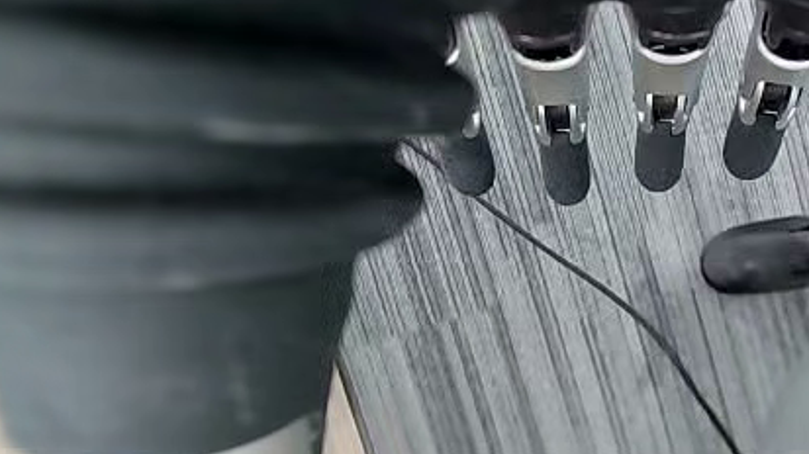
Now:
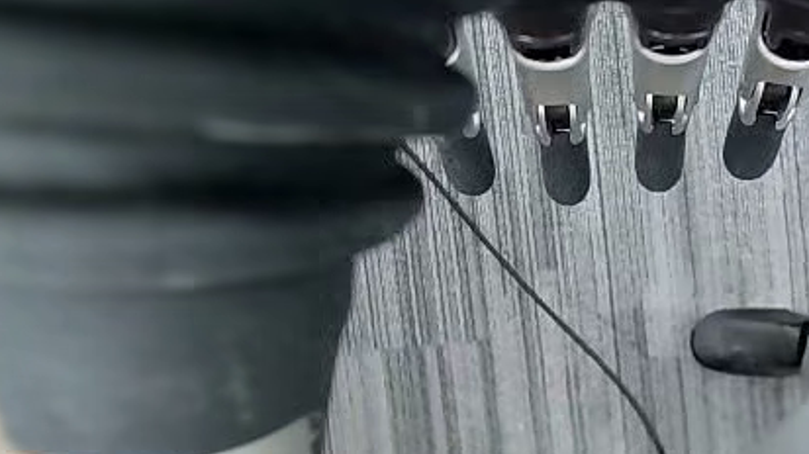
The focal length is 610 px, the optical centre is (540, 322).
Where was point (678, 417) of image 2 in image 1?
[702, 350]
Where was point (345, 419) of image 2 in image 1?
[376, 409]
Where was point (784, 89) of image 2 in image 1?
on the gripper
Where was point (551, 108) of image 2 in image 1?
on the gripper
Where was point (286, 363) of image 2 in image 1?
on the gripper
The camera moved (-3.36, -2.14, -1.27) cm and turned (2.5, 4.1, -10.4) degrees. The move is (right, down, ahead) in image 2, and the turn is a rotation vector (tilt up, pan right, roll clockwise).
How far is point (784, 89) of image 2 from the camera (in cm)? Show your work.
Same point in image 1: it moves with the camera, so can't triangulate
Estimated depth ≈ 15.1 cm
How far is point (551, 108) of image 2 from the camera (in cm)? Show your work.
Same point in image 1: it moves with the camera, so can't triangulate
Estimated depth ≈ 17.4 cm
